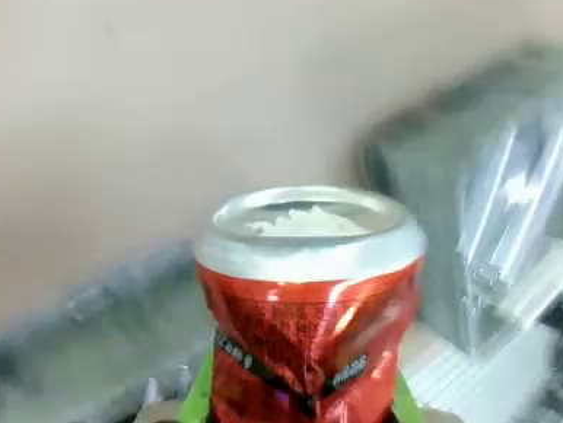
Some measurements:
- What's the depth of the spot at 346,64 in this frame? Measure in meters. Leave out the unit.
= 0.397
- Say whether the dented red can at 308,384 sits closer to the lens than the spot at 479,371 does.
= yes
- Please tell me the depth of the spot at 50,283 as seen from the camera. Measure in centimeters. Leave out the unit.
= 32.4
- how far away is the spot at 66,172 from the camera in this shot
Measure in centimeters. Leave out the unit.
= 31.2
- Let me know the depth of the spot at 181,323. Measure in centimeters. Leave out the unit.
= 29.7
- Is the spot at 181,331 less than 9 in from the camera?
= no
